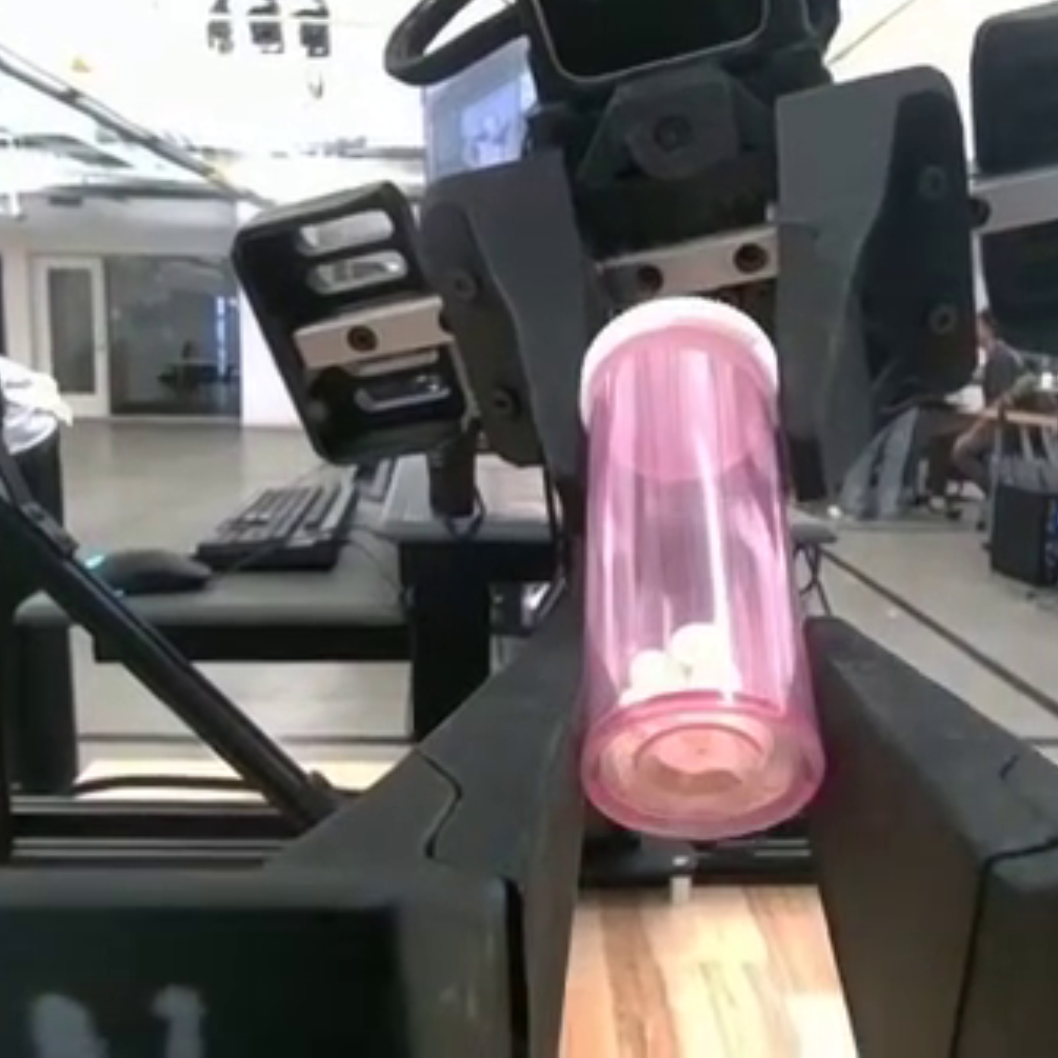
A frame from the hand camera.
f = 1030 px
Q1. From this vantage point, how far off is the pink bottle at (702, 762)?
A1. Roughly 89 mm.

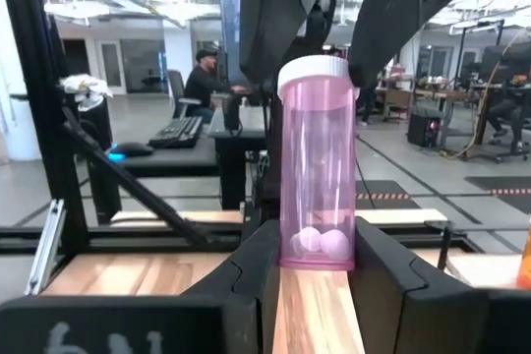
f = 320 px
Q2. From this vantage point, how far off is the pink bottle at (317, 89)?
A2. Roughly 95 mm.

